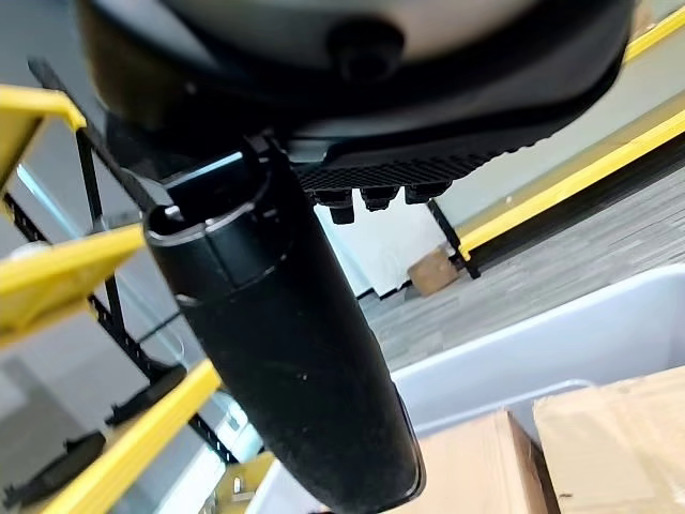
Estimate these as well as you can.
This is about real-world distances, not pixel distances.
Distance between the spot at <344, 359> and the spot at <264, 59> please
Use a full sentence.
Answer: The estimated distance from the spot at <264, 59> to the spot at <344, 359> is 0.050 m.
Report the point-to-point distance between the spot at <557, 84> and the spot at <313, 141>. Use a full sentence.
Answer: distance from the spot at <557, 84> to the spot at <313, 141> is roughly 0.039 m
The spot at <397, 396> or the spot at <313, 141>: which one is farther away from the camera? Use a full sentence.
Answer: Between the spot at <397, 396> and the spot at <313, 141>, the more distant from the lens is the spot at <397, 396>.
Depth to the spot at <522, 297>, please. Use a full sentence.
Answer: The spot at <522, 297> appears at a camera distance of 1.248 m.
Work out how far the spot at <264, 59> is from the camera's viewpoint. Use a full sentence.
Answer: Along the camera's viewing axis, the spot at <264, 59> is 0.045 m out.
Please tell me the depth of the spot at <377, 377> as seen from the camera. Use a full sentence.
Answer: The distance from the camera to the spot at <377, 377> is 0.067 m.
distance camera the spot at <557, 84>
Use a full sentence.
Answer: The camera is separated from the spot at <557, 84> by 0.049 m.
